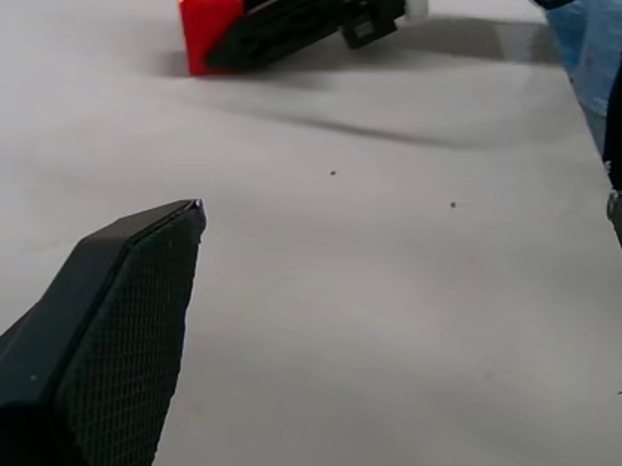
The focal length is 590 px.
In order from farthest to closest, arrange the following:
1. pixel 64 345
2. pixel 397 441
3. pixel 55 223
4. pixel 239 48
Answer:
pixel 239 48, pixel 55 223, pixel 397 441, pixel 64 345

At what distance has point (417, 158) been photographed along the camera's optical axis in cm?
24.1

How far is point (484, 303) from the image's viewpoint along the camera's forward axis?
0.588ft

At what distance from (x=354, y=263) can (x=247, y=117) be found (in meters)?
0.108

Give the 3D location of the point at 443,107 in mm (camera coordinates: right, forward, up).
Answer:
(62, 270, 59)

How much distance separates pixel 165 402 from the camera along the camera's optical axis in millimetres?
86

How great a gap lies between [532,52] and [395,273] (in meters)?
0.187

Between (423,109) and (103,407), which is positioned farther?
(423,109)

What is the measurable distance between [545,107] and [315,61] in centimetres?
12.2

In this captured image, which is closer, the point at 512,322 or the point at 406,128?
the point at 512,322

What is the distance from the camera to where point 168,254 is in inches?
3.43

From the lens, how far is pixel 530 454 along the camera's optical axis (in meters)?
0.140

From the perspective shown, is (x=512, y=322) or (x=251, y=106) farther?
(x=251, y=106)

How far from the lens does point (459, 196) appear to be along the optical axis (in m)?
0.221

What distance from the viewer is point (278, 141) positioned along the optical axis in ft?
0.835

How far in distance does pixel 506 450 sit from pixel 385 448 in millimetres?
29

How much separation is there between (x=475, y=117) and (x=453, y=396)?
0.149m

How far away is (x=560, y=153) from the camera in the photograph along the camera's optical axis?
23.9 centimetres

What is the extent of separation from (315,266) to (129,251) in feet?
0.400

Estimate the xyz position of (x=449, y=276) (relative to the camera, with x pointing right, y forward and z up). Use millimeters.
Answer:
(45, 189, -14)

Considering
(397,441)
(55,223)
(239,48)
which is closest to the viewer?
(397,441)

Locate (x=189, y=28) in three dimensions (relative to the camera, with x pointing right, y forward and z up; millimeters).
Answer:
(-60, 285, 100)

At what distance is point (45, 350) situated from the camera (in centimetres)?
6.4
